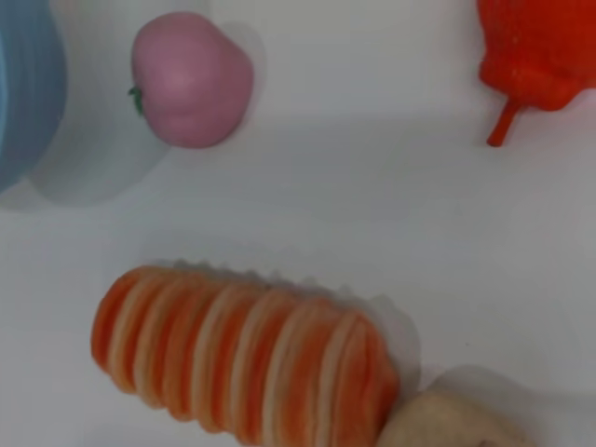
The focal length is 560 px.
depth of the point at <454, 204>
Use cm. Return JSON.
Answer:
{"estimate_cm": 25.5}
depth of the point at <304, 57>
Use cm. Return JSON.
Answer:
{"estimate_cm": 29.2}
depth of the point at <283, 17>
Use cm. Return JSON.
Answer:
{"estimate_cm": 29.8}
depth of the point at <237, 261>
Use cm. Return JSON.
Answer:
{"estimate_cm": 29.0}
